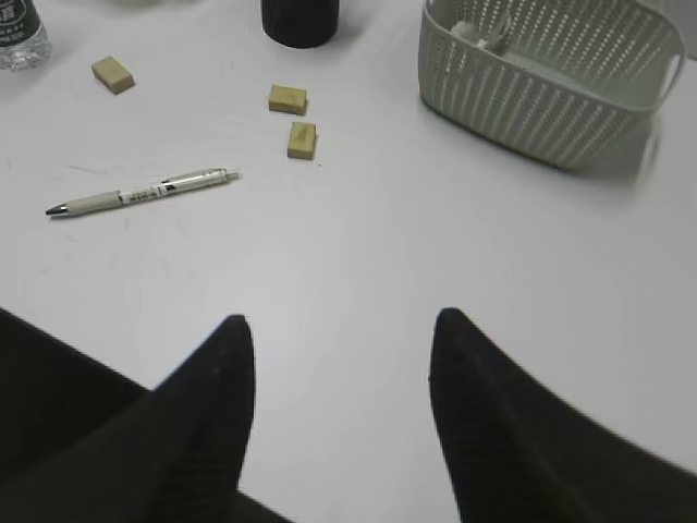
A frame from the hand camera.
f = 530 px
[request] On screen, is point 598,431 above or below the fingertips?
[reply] below
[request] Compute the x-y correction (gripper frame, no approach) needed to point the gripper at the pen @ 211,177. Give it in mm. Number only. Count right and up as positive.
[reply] (-101, -57)
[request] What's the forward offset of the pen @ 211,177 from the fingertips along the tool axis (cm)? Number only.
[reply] 31.5
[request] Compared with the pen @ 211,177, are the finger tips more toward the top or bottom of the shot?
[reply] bottom
